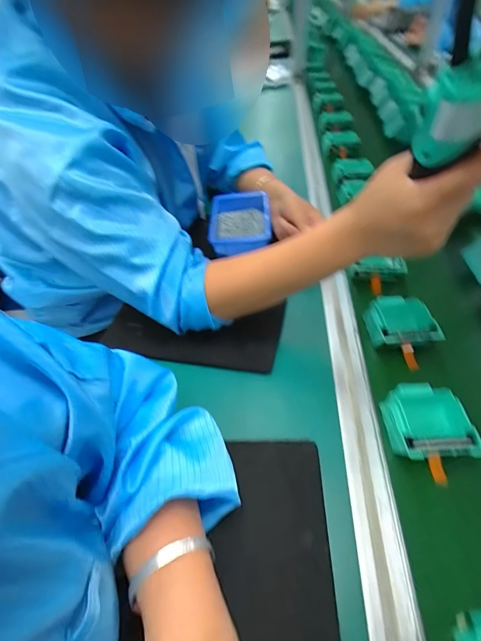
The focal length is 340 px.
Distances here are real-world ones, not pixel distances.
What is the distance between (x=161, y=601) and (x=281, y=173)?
1.11m

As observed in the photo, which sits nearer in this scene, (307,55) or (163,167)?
(163,167)

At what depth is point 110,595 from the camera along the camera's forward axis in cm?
22.1

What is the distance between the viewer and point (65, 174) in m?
0.38

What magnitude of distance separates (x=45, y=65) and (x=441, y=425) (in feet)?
1.99

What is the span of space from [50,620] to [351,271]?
0.50 metres

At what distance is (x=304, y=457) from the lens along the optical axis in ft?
1.16

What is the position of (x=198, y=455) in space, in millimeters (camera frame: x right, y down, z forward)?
(-35, 114, 287)

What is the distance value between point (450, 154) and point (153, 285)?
323 mm

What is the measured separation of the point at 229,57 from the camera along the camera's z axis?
37.4 cm

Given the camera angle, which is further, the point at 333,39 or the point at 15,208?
the point at 333,39

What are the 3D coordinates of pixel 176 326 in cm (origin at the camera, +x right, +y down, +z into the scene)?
(-8.7, 0.8, 46.2)

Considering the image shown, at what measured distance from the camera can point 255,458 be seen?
0.35 metres

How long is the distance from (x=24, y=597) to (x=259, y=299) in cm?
32.1

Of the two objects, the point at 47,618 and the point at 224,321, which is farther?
the point at 224,321

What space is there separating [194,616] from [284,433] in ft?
0.66

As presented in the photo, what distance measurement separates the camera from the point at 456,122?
0.23m

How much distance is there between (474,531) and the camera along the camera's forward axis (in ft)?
1.04

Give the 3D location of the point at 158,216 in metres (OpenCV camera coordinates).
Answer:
(-0.105, -0.133, 0.434)

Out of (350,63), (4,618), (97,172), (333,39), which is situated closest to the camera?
(4,618)

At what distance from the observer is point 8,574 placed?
0.15m

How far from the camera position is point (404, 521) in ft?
1.11

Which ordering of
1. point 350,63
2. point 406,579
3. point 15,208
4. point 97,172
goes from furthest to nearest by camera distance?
point 350,63, point 15,208, point 97,172, point 406,579
